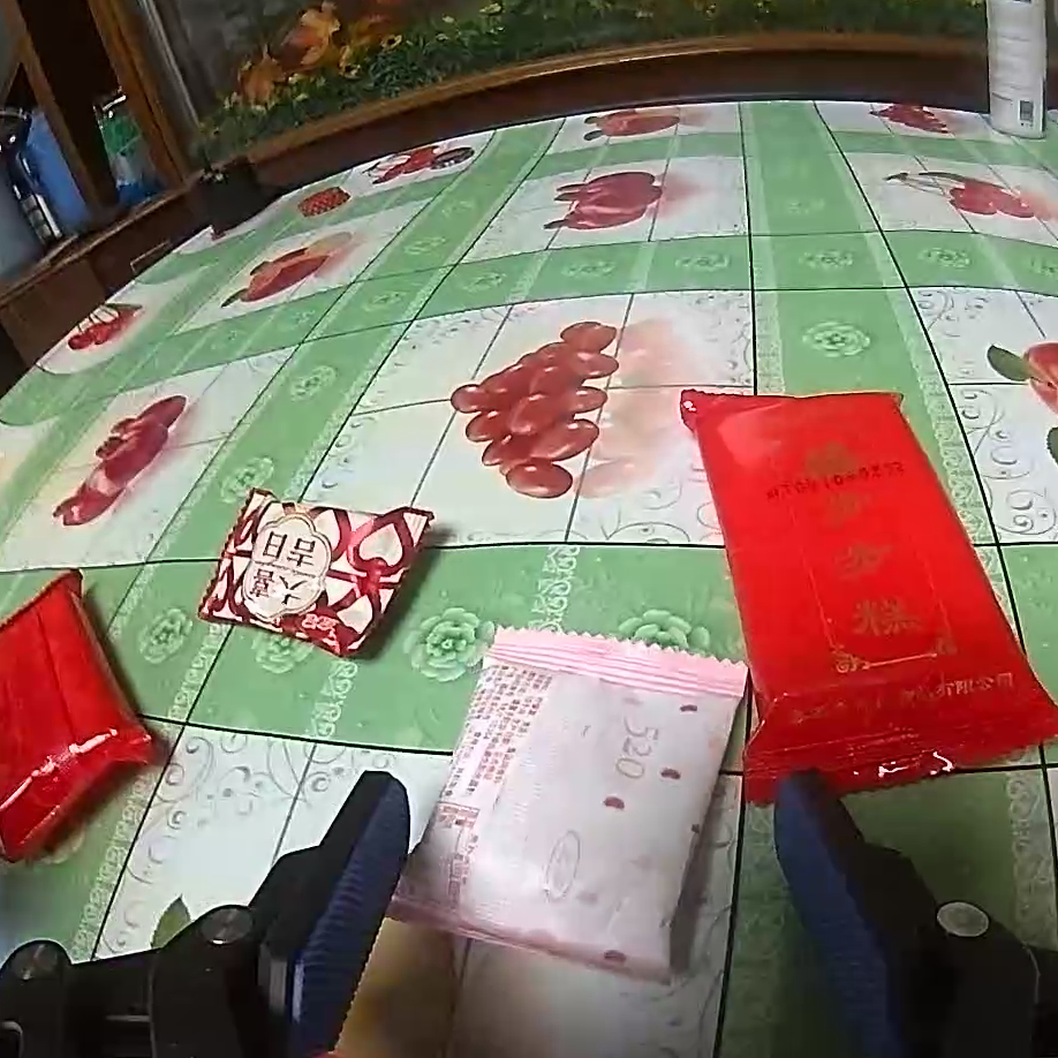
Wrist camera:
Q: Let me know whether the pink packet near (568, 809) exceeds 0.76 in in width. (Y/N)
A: Y
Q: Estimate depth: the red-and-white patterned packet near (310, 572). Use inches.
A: The red-and-white patterned packet near (310, 572) sits about 6.8 in away.
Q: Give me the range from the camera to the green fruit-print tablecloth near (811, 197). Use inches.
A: About 12.0 in from the camera.
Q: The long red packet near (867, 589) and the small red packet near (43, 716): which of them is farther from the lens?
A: It would be the small red packet.
